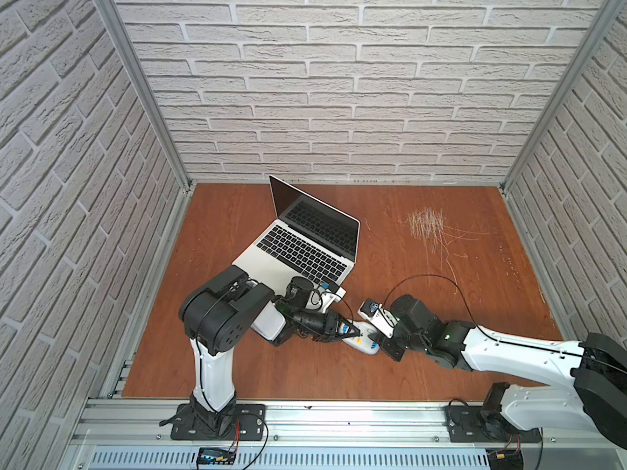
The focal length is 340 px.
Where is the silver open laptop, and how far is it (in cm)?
(310, 238), 106.7 cm
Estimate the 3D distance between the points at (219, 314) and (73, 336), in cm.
45.6
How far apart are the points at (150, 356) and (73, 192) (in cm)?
43.3
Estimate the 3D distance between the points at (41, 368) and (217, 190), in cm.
70.1
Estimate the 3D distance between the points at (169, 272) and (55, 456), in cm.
46.2
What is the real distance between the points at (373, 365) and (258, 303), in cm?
43.6
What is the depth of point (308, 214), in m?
1.116
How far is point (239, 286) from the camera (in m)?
0.601
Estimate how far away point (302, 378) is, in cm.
81.9
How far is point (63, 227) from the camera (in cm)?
69.3
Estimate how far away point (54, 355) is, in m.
0.681
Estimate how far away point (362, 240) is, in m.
1.081
